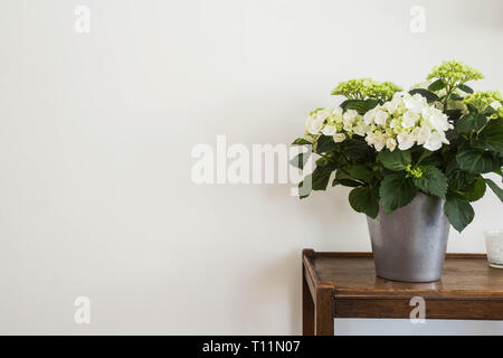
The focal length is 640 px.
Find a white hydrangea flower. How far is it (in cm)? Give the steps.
Pixel: (406, 124)
Edges: (364, 123), (451, 124)
Apparent size = sqrt((451 - 364)^2 + (124 - 123)^2) = 87 px
True size ≈ 15.4 cm
Depth = focal length * true size / apparent size = 640 * 15.4 / 87 = 113.3 cm
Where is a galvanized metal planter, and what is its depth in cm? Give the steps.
Pixel: (410, 241)
Edges: (388, 279), (435, 198)
Apparent size = sqrt((435 - 388)^2 + (279 - 198)^2) = 94 px
True size ≈ 17.9 cm
Depth = focal length * true size / apparent size = 640 * 17.9 / 94 = 121.9 cm
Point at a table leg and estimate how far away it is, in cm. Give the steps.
Pixel: (306, 309)
Edges: (303, 270), (309, 335)
Apparent size = sqrt((309 - 303)^2 + (335 - 270)^2) = 65 px
True size ≈ 14.9 cm
Depth = focal length * true size / apparent size = 640 * 14.9 / 65 = 146.7 cm
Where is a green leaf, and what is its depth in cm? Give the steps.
Pixel: (396, 191)
Edges: (385, 210), (406, 177)
Apparent size = sqrt((406 - 385)^2 + (210 - 177)^2) = 39 px
True size ≈ 7.2 cm
Depth = focal length * true size / apparent size = 640 * 7.2 / 39 = 118.2 cm
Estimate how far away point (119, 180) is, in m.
1.511
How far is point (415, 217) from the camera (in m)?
1.211
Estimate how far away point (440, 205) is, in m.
1.214
